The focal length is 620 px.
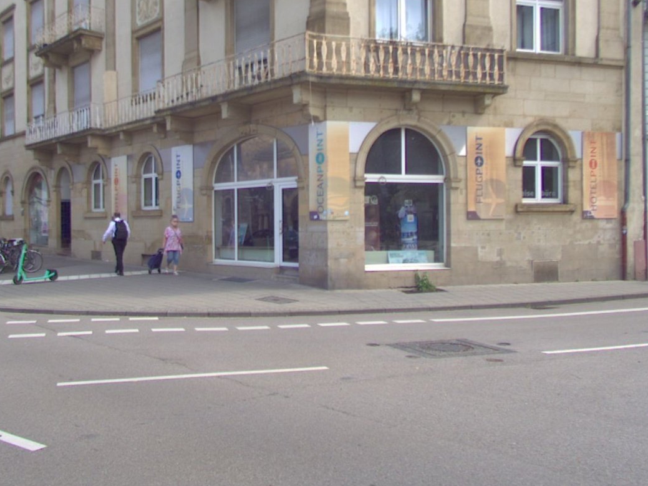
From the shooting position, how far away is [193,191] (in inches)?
701

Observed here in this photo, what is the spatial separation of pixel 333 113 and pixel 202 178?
506cm

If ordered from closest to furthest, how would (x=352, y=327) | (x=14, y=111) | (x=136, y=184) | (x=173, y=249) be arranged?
1. (x=352, y=327)
2. (x=173, y=249)
3. (x=136, y=184)
4. (x=14, y=111)

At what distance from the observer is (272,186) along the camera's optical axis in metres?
15.8

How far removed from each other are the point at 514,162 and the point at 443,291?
368 cm

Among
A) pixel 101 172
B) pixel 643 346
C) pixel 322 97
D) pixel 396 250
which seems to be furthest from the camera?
pixel 101 172

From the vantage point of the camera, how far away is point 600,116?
17231 millimetres

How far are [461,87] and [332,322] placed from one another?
21.8 feet

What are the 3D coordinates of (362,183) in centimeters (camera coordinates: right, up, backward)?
(85, 132, -1451)

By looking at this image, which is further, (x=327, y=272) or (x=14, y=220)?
(x=14, y=220)

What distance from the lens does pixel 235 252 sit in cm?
1735

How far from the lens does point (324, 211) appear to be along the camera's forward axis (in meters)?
14.3

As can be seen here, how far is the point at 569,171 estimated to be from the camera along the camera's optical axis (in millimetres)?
16870

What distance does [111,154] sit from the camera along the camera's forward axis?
21024 mm

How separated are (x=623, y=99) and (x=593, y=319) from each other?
752 centimetres

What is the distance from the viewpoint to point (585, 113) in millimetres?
16978

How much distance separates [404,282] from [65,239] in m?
15.9

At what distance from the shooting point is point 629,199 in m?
17.5

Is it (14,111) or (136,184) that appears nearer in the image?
(136,184)

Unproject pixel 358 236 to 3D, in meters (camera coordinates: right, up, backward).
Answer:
(0.76, 0.16, -14.58)

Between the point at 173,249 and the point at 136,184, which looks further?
the point at 136,184

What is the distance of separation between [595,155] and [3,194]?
25343 mm

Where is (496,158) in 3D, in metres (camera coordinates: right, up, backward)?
(4.19, 2.02, -15.96)
